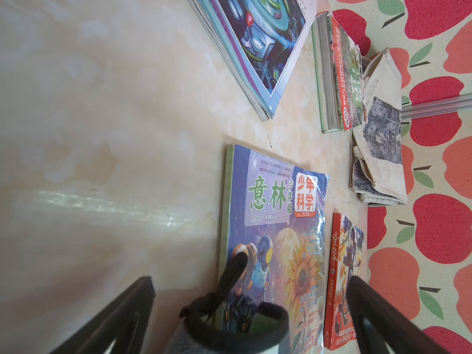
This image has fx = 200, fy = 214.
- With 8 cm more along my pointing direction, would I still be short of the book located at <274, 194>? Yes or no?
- yes
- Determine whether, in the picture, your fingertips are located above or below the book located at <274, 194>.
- below
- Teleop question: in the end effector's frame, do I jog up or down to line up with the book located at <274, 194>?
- down
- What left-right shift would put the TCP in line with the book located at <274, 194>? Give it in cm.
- 2.5 cm right
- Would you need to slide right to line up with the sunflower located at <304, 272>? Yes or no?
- yes
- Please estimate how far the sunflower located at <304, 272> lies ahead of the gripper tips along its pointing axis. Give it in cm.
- 10.7 cm
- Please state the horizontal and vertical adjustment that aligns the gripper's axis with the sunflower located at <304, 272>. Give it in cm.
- 6.8 cm right, 12.9 cm down
